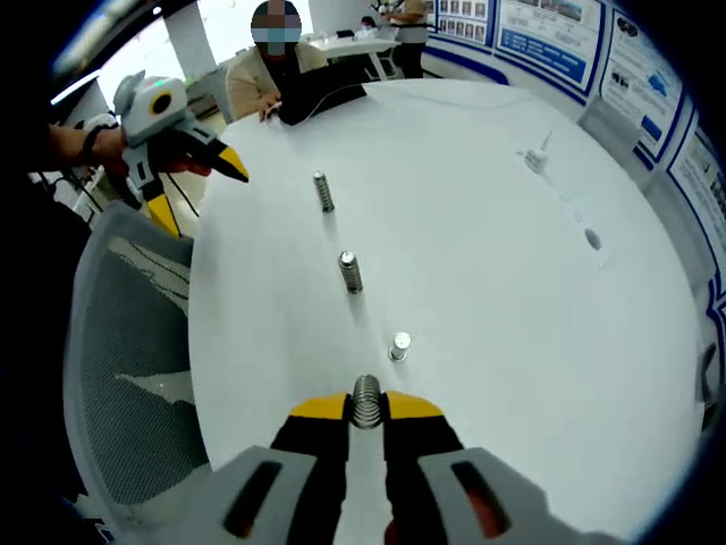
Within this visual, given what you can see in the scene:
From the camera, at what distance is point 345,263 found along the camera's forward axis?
19.3cm

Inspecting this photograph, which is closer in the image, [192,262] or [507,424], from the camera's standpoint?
[507,424]

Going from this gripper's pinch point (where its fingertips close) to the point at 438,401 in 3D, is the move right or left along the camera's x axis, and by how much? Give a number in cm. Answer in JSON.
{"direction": "right", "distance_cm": 6.0}

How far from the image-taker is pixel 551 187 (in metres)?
0.30

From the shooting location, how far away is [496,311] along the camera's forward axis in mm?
221

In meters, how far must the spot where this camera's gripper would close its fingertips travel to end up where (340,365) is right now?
0.09

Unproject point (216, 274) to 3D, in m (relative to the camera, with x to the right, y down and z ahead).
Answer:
(-0.197, -0.009, 0.266)

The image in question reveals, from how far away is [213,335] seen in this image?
229mm

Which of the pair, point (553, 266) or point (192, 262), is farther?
point (192, 262)

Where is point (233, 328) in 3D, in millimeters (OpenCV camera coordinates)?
(-149, 52, 231)

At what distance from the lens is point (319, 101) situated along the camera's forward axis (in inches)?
16.89

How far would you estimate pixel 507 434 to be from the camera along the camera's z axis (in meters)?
0.16

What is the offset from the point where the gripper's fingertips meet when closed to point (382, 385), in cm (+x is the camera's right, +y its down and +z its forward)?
(1.0, 3.1, 7.4)

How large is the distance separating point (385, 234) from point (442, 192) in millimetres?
110

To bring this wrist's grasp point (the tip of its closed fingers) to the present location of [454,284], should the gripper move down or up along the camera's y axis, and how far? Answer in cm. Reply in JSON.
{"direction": "up", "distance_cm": 5.8}

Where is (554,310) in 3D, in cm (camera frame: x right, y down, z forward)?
(21.6, 3.4, 21.3)

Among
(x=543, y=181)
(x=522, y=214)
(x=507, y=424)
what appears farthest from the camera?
(x=543, y=181)

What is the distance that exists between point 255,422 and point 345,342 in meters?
0.12

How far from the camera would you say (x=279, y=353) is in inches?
8.56

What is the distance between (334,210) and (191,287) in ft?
0.73

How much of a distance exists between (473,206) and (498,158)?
15.7cm

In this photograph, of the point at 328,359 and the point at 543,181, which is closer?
the point at 328,359

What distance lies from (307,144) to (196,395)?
0.43 meters

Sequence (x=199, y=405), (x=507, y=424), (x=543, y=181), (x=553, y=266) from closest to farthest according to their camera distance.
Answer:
(x=507, y=424) → (x=199, y=405) → (x=553, y=266) → (x=543, y=181)

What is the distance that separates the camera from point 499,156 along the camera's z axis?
34.0cm

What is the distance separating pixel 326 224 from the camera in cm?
28.5

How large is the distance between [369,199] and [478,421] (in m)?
0.28
